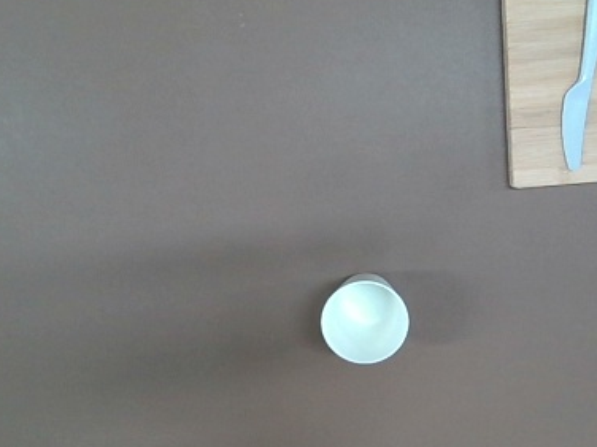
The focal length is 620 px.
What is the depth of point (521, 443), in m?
0.65
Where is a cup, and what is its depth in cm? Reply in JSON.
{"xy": [364, 320], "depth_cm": 57.8}
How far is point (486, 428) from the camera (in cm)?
64.7
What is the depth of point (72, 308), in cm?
62.8
